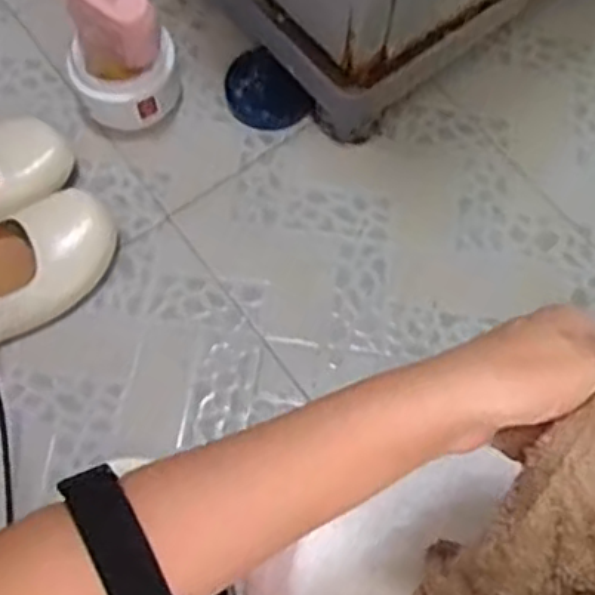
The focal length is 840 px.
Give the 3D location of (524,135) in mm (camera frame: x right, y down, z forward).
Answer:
(226, -161, 826)

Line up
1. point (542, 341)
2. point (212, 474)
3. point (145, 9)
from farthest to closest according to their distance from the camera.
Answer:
point (145, 9), point (542, 341), point (212, 474)

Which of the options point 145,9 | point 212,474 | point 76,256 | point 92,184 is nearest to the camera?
point 212,474

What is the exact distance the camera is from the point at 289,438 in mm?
348

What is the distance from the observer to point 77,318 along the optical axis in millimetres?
759

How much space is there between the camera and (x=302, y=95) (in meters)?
0.84

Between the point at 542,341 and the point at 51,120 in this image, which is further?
the point at 51,120

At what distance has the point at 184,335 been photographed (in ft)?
2.48

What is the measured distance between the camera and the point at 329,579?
0.65m

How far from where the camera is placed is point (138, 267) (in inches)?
30.57

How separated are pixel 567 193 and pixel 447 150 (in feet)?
0.40

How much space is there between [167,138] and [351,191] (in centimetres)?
19.3

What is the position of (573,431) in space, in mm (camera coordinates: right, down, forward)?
(124, 60, 380)

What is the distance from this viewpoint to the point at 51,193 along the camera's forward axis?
76.8 cm

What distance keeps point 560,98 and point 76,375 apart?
0.55 metres

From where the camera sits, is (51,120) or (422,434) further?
(51,120)

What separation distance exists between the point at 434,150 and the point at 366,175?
7.3 cm

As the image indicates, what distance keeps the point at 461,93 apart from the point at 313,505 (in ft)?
1.95

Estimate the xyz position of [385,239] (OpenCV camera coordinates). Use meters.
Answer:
(0.083, -0.055, 0.788)

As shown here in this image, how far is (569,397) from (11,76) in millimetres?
681

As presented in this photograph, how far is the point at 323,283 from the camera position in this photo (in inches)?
30.29

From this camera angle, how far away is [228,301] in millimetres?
770
